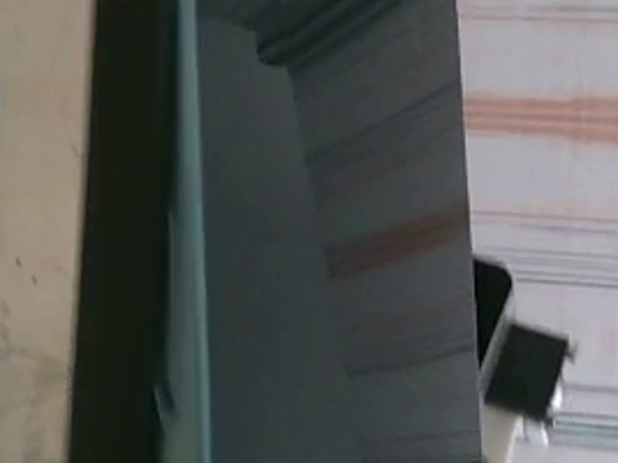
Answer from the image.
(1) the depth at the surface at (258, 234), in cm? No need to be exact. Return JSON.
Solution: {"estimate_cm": 9}
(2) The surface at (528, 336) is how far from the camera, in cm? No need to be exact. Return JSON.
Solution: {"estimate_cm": 23}
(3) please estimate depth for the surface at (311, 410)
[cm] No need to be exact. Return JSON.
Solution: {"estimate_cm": 10}
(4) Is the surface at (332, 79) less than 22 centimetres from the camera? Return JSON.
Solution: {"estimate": true}
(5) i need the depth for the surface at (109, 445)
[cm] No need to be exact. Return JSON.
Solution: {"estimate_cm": 9}
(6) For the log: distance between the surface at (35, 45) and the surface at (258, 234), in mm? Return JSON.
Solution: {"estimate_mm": 510}
